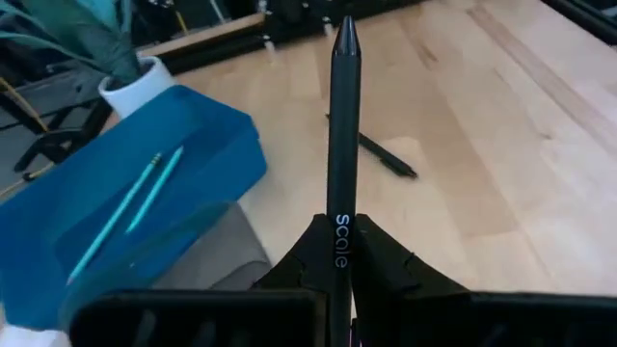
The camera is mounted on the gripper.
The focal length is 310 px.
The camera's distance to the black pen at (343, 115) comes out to 3.9 inches.
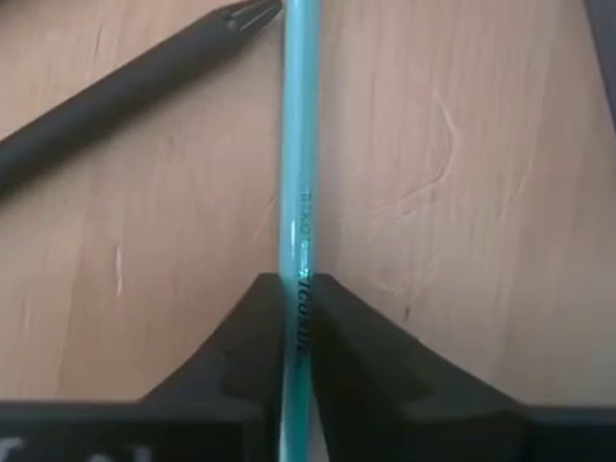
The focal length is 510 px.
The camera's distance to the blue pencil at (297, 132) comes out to 4.1 inches.
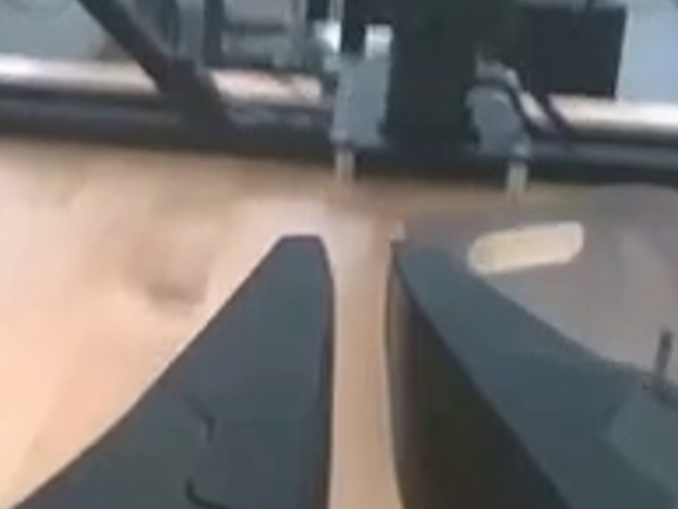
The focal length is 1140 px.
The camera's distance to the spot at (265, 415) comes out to 2.8 inches.
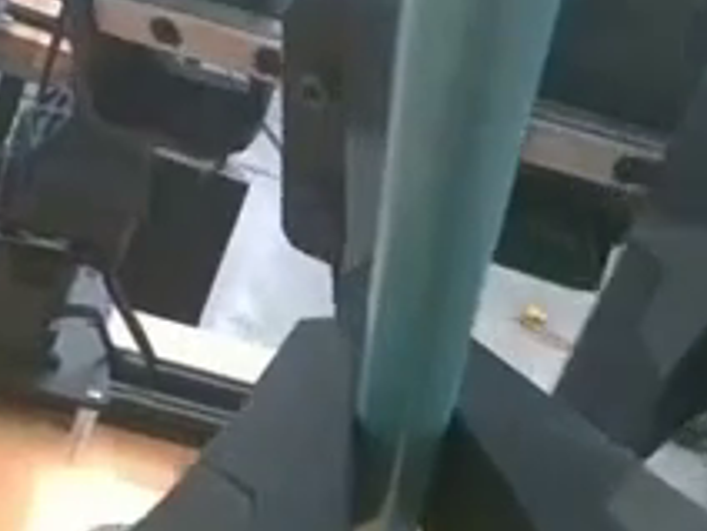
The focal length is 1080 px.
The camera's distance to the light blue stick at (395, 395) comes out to 3.3 inches.
